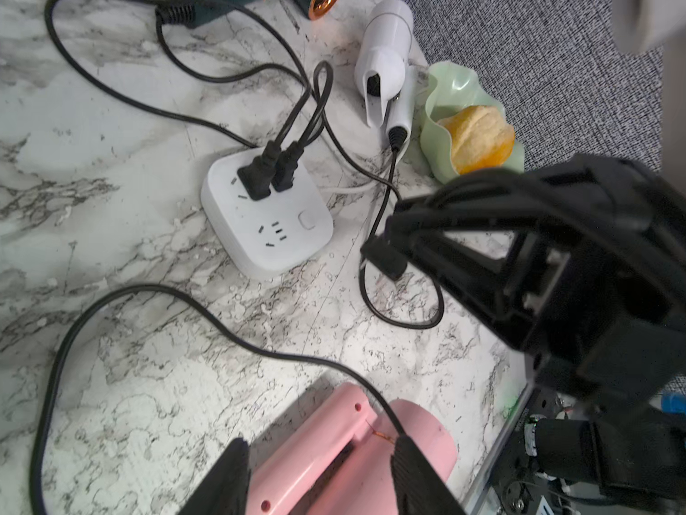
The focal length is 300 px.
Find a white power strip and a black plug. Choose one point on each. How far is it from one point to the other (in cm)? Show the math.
White power strip: pixel (272, 232), depth ~ 24.5 cm
Black plug: pixel (287, 163), depth ~ 24.0 cm
Offset across the image ~ 5.1 cm
Depth offset = 24.5 - 24.0 = 0.5 cm
Distance = sqrt(offset across the image**2 + depth offset**2) = sqrt(5.1**2 + 0.5**2) = 5.1 cm
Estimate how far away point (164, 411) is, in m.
0.20
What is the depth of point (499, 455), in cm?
35.0
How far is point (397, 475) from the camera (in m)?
0.08
